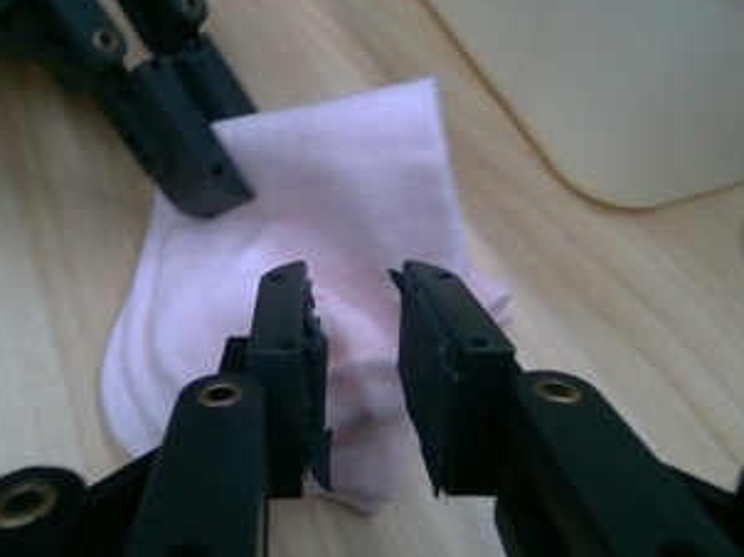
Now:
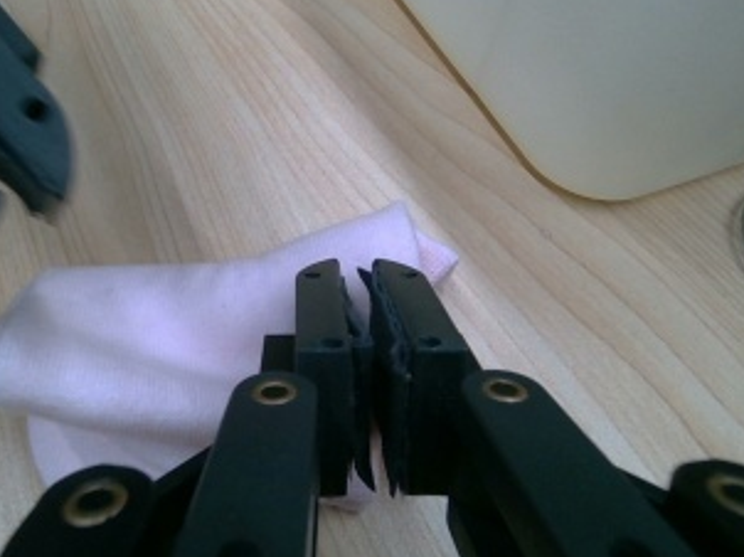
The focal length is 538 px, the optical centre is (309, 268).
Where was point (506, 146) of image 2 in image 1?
[534, 155]
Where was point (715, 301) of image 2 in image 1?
[728, 304]
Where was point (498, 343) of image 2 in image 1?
[526, 337]
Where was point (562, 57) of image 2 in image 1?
[592, 75]
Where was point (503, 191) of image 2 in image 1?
[532, 196]
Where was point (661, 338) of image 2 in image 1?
[676, 336]
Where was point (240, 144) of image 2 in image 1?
hidden
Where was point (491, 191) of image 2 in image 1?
[520, 195]
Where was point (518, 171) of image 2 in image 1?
[546, 178]
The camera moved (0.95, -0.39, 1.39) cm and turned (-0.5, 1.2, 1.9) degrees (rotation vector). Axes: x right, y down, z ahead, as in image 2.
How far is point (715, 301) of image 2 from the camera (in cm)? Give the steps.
In image 1: (728, 304)
Lens distortion: small
With the camera's turn undone = (728, 304) rotated by (0.5, -1.2, -1.9) degrees = (711, 285)
Shift in y = 285 - 301 = -16 px
Pixels from centre = 285 - 268 = 17 px
Depth = (focal length · move down - pixels from centre · move ahead) / shift = (538 · (-0.39) - 17 · 1.39) / (-16) = (-209.82 - 23.63) / (-16) = -233.45 / (-16) = 14.6 cm
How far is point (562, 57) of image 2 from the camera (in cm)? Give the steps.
In image 1: (592, 75)
Lens distortion: small
With the camera's turn undone = (592, 75) rotated by (0.5, -1.2, -1.9) degrees = (572, 63)
Shift in x = 572 - 562 = 10 px
Pixels from centre = 572 - 309 = 263 px
Depth = (focal length · move right - pixels from centre · move ahead) / shift = (538 · 0.95 - 263 · 1.39) / 10 = (511.1 - 365.57) / 10 = 145.53 / 10 = 14.6 cm
